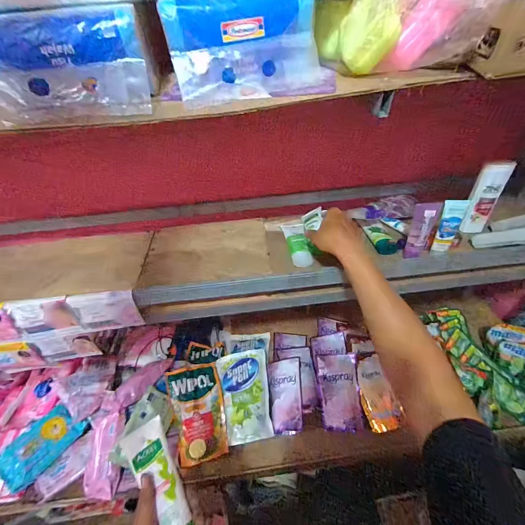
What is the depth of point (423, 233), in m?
0.555
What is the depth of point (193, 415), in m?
0.709
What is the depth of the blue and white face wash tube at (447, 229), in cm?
56.6
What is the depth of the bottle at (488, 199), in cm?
62.4
